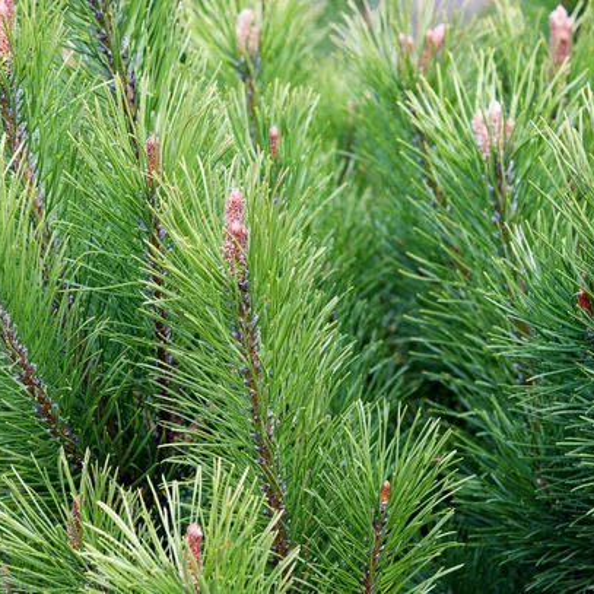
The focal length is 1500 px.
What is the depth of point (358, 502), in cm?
60.1
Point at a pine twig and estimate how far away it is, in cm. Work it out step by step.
Pixel: (254, 367)
Edges: (231, 191), (283, 556)
Size in the image = sqrt((283 - 231)^2 + (556 - 191)^2) = 369 px
Physical size ≈ 14.4 cm
Depth = focal length * physical size / size in the image = 1500 * 14.4 / 369 = 58.5 cm
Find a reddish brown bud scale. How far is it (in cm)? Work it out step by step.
Pixel: (235, 231)
Edges: (234, 266), (235, 189)
Size in the image = sqrt((235 - 234)^2 + (266 - 189)^2) = 77 px
Physical size ≈ 2.9 cm
Depth = focal length * physical size / size in the image = 1500 * 2.9 / 77 = 56.5 cm
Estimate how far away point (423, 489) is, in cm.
60.4
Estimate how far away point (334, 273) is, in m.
0.769
